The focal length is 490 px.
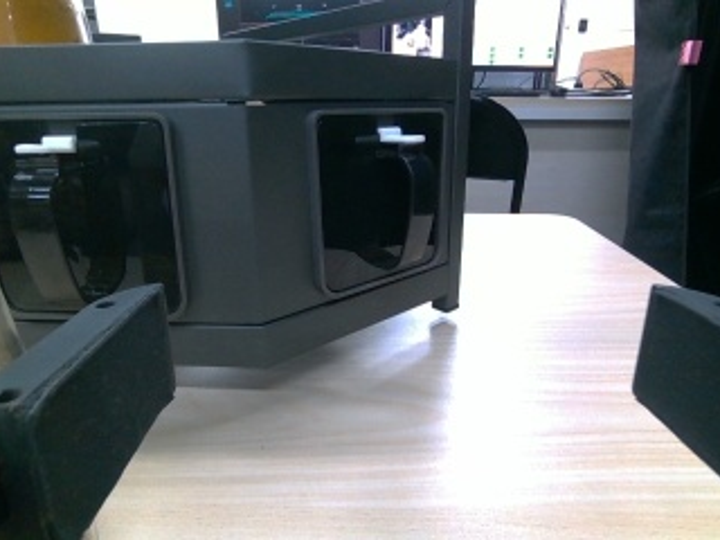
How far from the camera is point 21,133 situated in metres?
0.18

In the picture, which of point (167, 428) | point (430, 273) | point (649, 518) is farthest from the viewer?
point (430, 273)

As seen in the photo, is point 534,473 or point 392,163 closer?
point 534,473

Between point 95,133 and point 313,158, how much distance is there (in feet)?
0.27

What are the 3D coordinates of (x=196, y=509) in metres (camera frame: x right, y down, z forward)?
(-0.055, 0.080, 0.163)

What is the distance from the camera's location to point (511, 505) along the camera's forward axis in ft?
0.54

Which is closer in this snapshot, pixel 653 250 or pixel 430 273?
pixel 430 273

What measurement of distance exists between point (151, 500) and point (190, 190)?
110 mm

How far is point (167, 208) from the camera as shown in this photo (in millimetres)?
184

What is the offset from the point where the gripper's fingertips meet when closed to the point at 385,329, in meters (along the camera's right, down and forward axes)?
(0.007, 0.029, 0.183)

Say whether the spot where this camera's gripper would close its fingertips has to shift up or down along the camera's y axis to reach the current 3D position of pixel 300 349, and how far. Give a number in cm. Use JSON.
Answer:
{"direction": "down", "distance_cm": 2.7}

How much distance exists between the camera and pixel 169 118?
17.4 cm

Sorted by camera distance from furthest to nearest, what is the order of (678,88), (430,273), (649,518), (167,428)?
(678,88)
(430,273)
(167,428)
(649,518)

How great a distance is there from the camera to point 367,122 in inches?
8.12

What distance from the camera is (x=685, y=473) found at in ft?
0.59

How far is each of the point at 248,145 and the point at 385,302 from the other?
0.339 ft

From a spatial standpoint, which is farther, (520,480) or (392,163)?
(392,163)

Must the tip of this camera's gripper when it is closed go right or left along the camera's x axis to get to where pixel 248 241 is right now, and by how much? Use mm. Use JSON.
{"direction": "left", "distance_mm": 50}

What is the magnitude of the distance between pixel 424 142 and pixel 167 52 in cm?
11.4

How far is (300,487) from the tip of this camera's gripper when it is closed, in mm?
97

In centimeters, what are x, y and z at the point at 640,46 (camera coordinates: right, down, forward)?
(73.2, -58.6, 127.9)

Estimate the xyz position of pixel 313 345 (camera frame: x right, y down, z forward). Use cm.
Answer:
(-2.0, 3.2, 21.1)

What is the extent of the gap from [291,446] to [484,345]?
0.13 meters

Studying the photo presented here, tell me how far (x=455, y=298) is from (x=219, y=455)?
6.11 inches

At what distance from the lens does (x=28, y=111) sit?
18.2cm

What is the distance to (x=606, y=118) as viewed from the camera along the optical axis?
1.58 m

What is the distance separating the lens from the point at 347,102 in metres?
0.20
